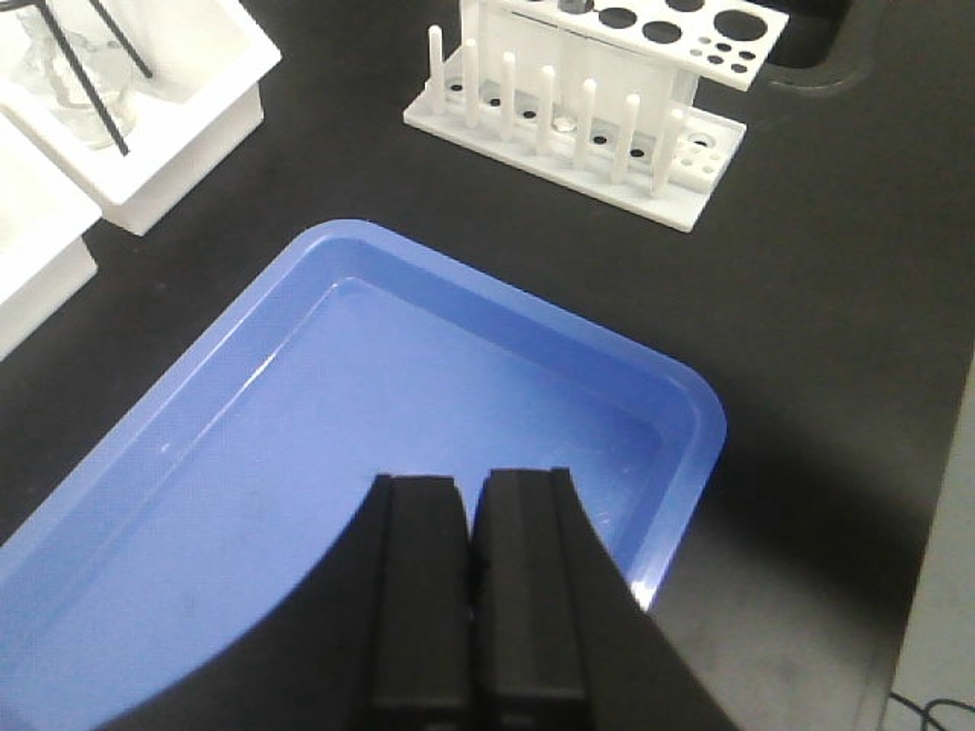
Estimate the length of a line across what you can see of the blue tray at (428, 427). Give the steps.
Physical size ≈ 32.1 cm
Edges: (33, 515), (688, 370)
Size in pixels = √((688 - 33)² + (515 - 370)²) = 671 px
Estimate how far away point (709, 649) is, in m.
0.338
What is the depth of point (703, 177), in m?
0.476
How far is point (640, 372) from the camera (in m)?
0.386
